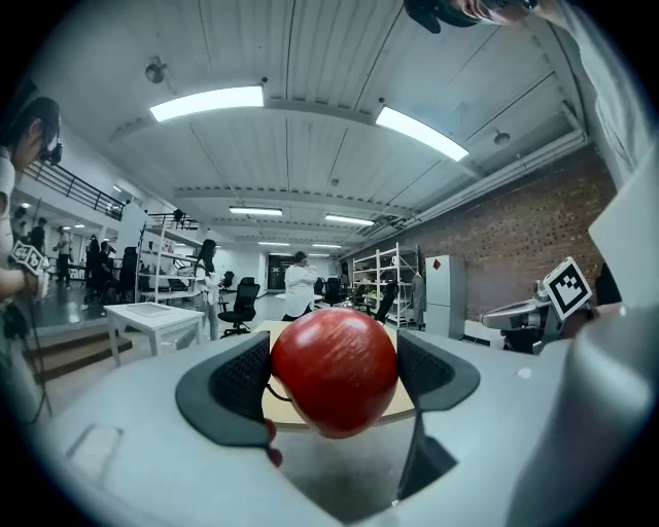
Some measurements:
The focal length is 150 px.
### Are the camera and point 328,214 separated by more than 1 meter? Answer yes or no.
yes

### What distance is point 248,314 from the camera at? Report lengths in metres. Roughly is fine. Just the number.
2.4

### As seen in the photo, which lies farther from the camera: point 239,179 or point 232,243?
point 232,243

